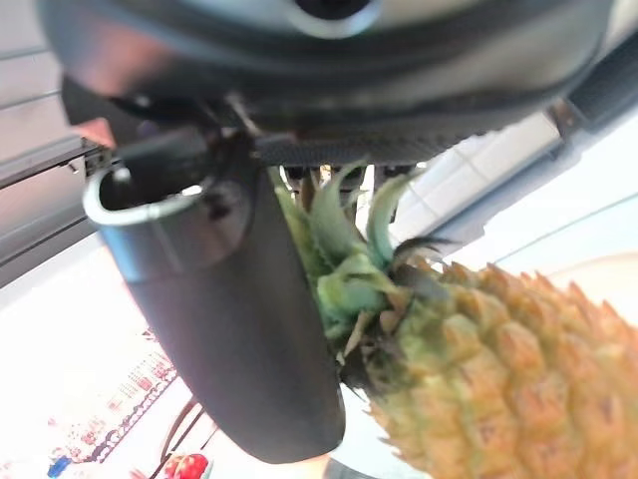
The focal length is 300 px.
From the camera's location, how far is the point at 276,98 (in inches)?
2.04

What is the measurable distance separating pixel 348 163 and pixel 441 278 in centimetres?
6.0

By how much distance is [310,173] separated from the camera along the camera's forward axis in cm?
9.3

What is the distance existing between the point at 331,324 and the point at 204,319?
46 millimetres

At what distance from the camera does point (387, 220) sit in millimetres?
103

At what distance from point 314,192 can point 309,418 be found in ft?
0.229

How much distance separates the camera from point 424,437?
91mm

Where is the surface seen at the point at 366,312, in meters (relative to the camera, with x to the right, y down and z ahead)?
(0.016, 0.022, 0.099)

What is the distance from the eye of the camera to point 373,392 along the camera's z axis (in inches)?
3.77

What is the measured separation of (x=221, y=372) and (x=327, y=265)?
0.149 ft

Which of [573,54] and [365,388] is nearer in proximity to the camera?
[573,54]

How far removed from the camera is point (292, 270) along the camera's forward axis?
0.073 meters

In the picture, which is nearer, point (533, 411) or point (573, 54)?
point (573, 54)

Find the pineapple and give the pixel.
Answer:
(497, 348)

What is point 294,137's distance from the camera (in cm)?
5.9

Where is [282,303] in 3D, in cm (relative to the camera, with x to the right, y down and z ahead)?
(-0.8, 1.4, 7.1)

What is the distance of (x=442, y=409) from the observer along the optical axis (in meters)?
0.090

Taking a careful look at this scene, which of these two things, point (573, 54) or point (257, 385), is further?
point (257, 385)
